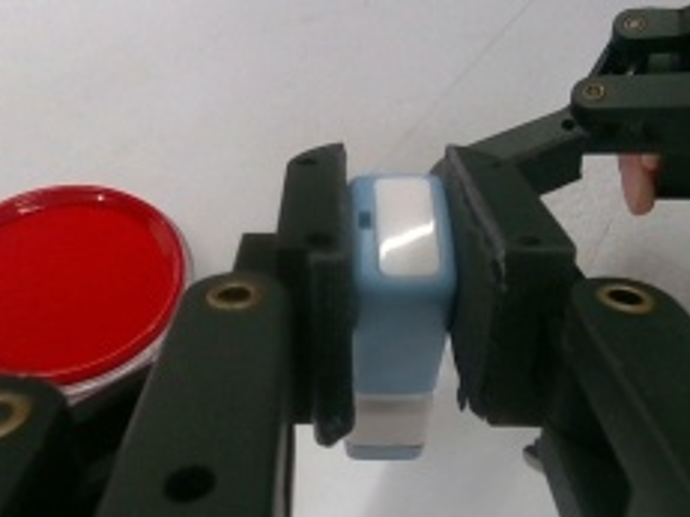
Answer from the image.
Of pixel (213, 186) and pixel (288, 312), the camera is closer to pixel (288, 312).
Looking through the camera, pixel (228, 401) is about 63 mm away.
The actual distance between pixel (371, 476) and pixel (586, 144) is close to 107 mm.
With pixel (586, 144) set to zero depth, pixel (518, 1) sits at 213 mm.
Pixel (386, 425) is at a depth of 127 mm.
